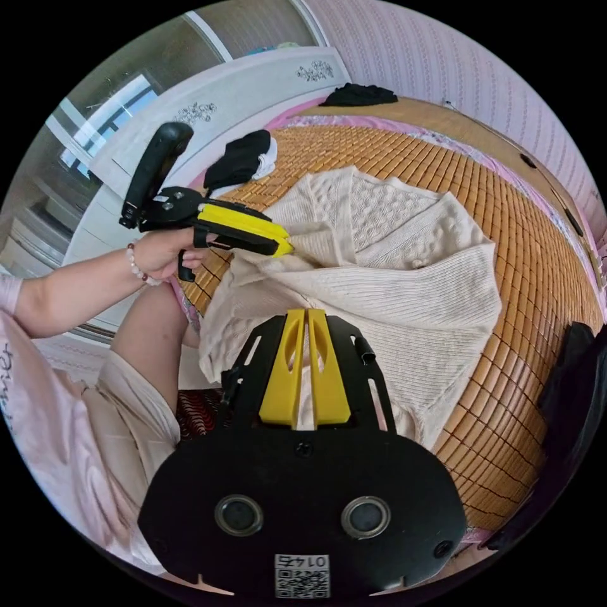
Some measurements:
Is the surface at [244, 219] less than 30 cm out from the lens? Yes.
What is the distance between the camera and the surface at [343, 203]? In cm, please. 30.1 cm.
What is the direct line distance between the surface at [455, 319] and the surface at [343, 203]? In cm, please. 27.8 cm.
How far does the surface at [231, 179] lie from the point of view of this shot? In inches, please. 17.2 in.
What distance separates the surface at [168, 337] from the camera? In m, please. 0.384 m.
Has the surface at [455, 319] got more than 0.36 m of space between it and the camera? No.
